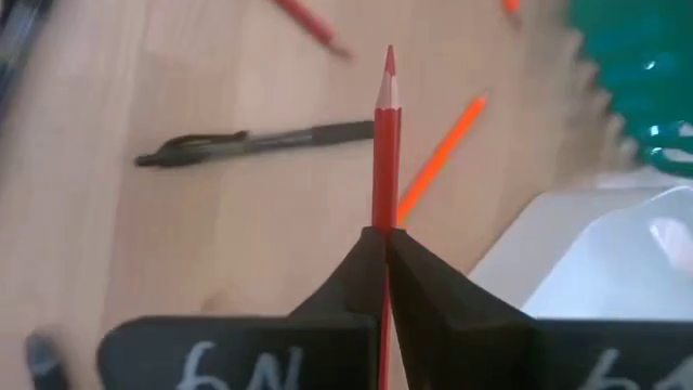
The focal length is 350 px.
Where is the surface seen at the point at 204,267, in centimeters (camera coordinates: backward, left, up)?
(-18.8, 7.6, -4.0)

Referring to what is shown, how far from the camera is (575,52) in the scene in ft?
0.886

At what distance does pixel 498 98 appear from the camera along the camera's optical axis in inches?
9.79

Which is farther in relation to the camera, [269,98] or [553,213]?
[553,213]

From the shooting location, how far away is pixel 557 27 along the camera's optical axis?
10.36 inches

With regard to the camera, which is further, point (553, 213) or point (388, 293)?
point (553, 213)

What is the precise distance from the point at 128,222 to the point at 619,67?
0.323m

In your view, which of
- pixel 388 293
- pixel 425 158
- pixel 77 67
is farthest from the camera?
pixel 425 158

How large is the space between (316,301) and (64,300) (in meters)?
0.171

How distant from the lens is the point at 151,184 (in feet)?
0.580

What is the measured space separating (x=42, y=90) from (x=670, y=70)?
34.3cm

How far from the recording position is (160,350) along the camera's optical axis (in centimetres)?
3.5

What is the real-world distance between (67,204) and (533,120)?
297 millimetres

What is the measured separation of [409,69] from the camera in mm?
222

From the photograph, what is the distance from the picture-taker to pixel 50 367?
0.541 ft

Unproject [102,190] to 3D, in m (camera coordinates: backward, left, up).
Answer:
(-0.170, 0.119, 0.002)

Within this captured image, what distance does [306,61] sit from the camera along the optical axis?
199 millimetres
